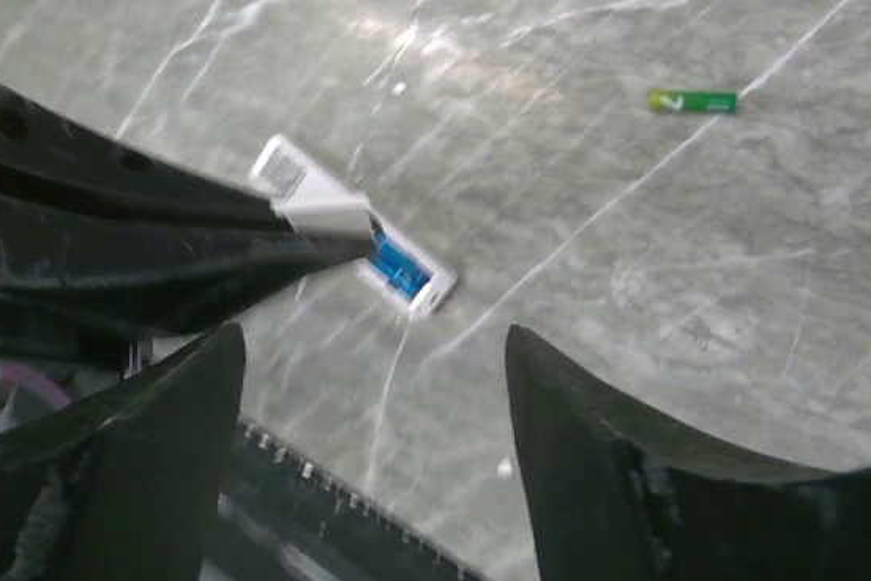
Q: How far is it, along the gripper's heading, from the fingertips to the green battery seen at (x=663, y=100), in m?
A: ~0.195 m
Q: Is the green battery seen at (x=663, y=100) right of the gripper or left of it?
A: right
